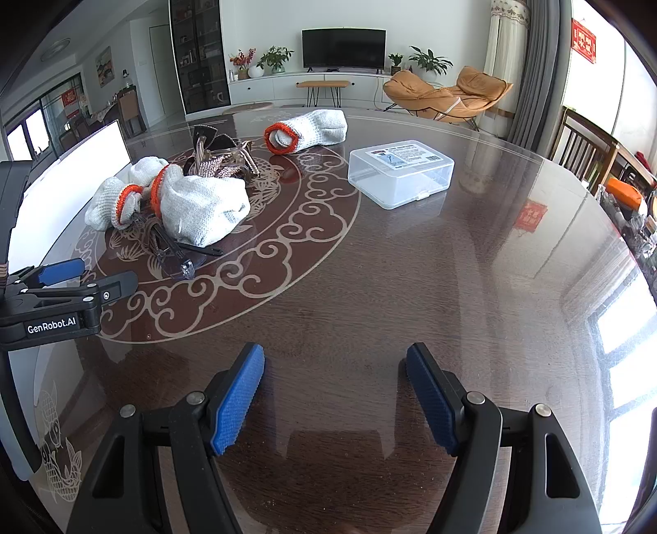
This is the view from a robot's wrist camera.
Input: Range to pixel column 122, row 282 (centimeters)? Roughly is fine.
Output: 13cm
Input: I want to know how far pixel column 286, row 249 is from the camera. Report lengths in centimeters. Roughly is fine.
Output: 17cm
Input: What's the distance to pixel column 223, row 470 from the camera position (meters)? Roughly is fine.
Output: 0.08m
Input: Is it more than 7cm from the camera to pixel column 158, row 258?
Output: yes
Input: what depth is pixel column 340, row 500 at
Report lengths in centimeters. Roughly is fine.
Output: 8cm
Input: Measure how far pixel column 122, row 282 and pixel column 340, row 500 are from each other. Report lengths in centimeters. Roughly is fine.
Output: 18cm
